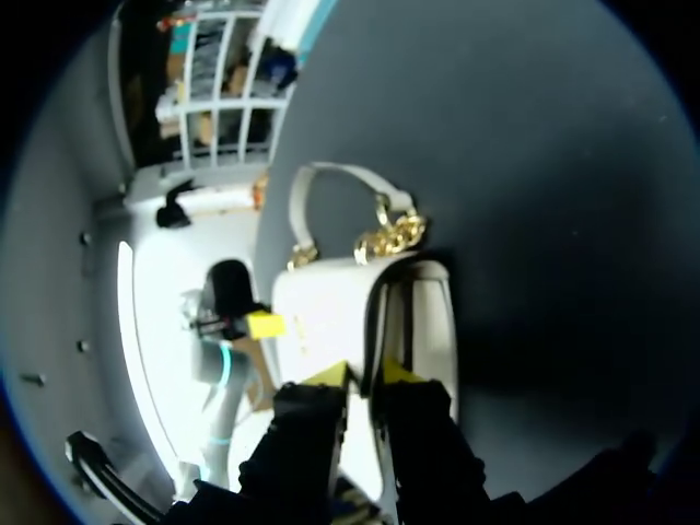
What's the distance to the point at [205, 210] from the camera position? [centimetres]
Estimated at 259.7 centimetres.
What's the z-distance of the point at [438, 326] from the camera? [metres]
Somewhere near 0.110 metres.
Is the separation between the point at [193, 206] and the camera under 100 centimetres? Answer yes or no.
no
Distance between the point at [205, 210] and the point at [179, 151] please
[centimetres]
I get 127.0 centimetres.
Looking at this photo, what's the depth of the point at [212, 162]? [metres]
2.621 metres or so.
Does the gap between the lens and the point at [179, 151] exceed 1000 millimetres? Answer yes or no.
yes
